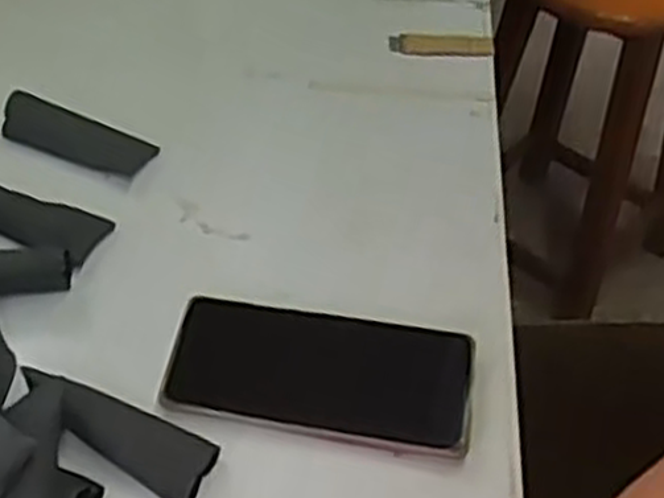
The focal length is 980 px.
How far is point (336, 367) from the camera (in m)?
0.52
